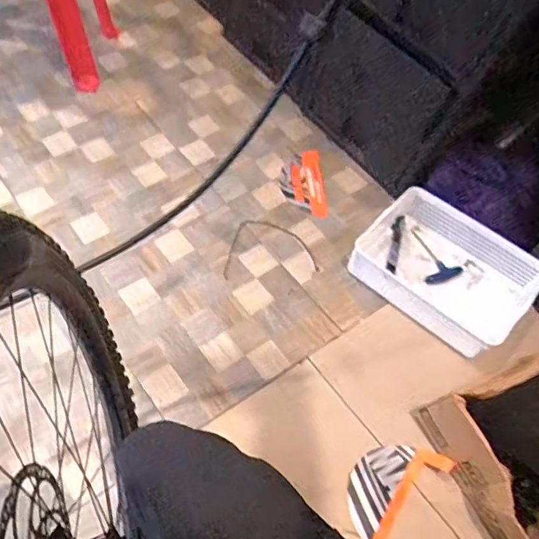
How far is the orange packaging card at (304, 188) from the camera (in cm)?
121.4
